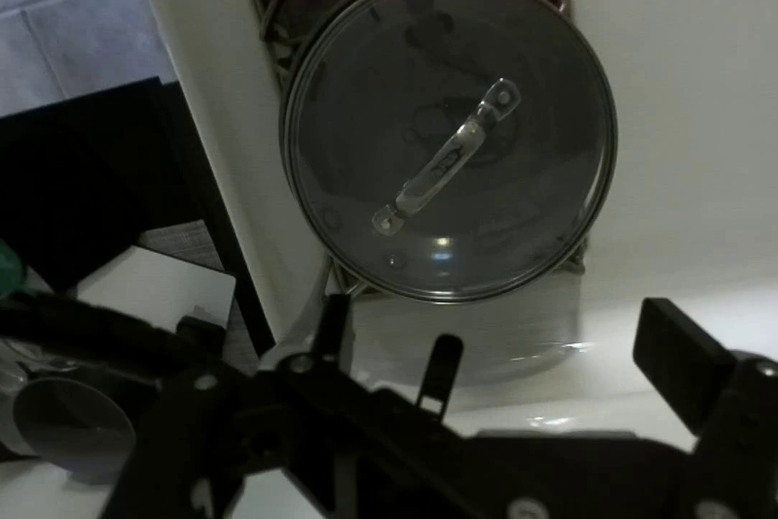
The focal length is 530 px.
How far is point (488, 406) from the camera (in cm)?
54.7
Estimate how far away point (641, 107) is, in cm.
40.2
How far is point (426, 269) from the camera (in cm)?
40.3
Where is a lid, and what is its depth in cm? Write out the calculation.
Pixel: (450, 98)
Opposite edges: (283, 151), (614, 151)
Span in the image = 614 - 283 = 331 px
Real span ≈ 21.4 cm
Distance = focal length * real span / span in the image = 530 * 21.4 / 331 = 34.3 cm
